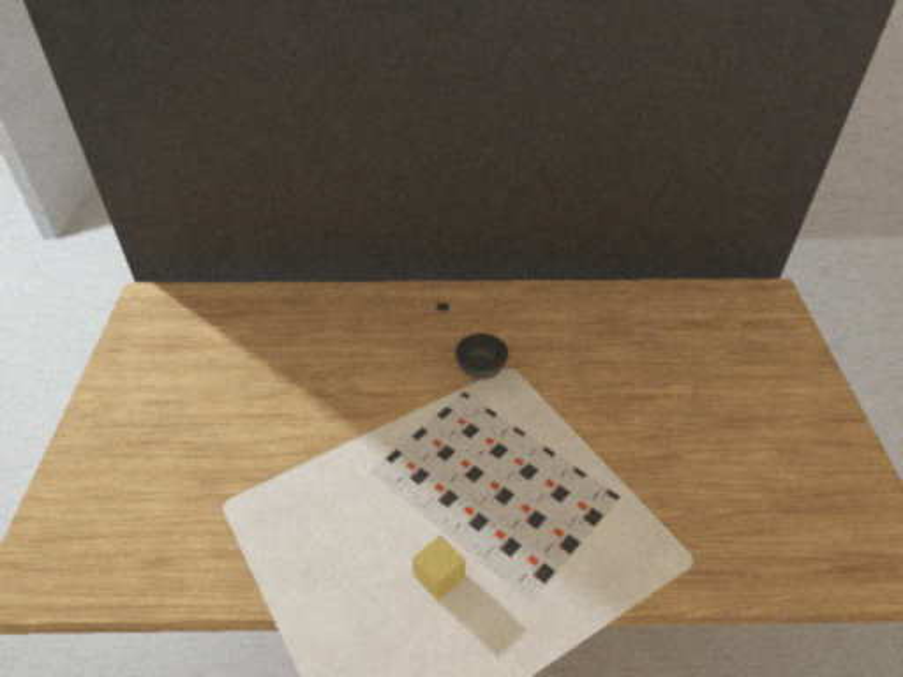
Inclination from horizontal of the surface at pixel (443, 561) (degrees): 1°
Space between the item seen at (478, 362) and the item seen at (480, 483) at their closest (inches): 1.0 inches
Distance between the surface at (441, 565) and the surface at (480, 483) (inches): 6.6 inches
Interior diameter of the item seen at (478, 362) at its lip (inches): 3.3 inches
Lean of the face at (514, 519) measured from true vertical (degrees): 90°
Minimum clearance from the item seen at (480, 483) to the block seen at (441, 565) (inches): 1.0 inches
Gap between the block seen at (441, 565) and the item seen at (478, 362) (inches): 11.7 inches
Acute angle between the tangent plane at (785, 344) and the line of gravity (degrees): 90°
